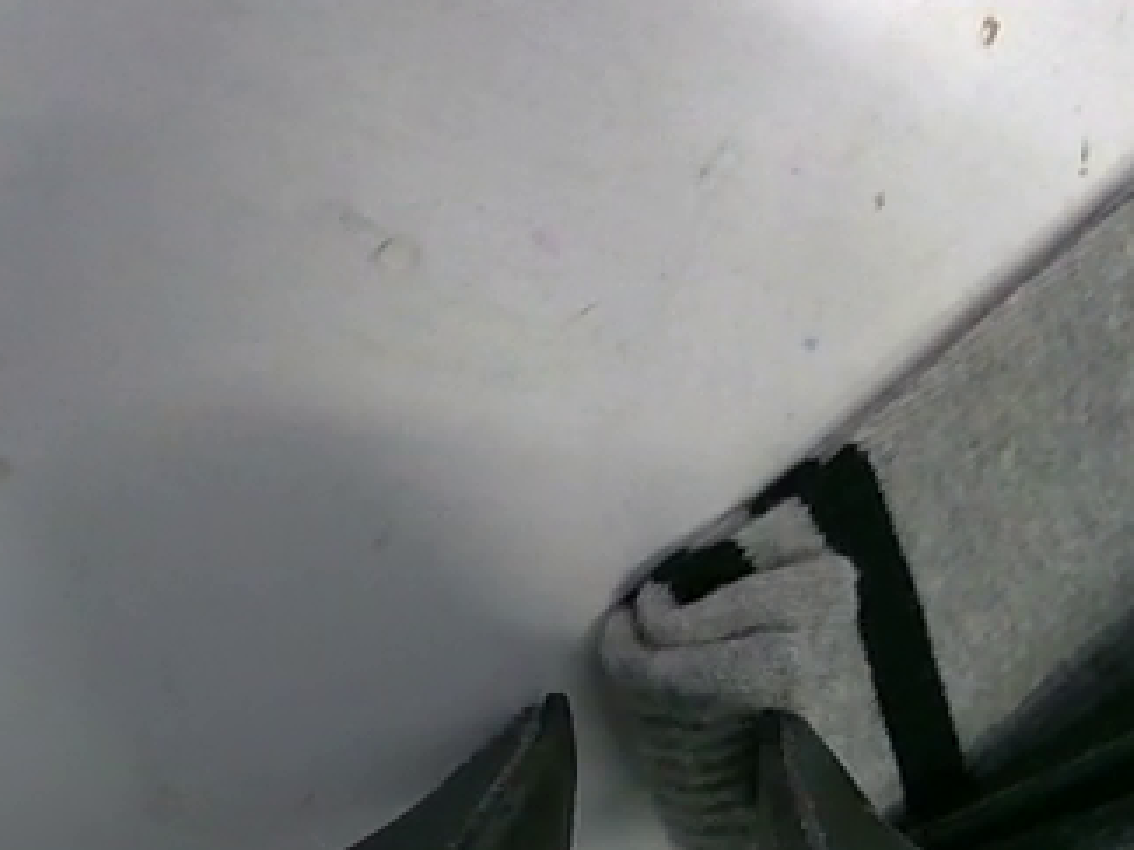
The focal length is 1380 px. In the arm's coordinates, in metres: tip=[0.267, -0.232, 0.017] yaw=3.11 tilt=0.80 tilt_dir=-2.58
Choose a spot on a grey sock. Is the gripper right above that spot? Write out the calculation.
Grey sock: at (1125, 435)
Where the gripper would land: (638, 724)
Offset right in the image ~ 0.080 m
Offset up in the image ~ 0.017 m
Image right, in the arm's axes = (cos(yaw), sin(yaw)) = (cos(3.11), sin(3.11)) = (-1.000, 0.032)
Image up, in the arm's axes = (-sin(yaw), cos(yaw)) = (-0.032, -1.000)
Move = offset right * image right + offset up * image up = 0.080 * (-1.000, 0.032) + 0.017 * (-0.032, -1.000) = (-0.081, -0.014) m
Target = tip + move = (0.267, -0.232) + (-0.081, -0.014) = (0.186, -0.246) m
Distance to move = sqrt((-0.081)**2 + (-0.014)**2) = 0.082 m
Lined up (within 0.02 m)? 0.082 >= 0.02, so no
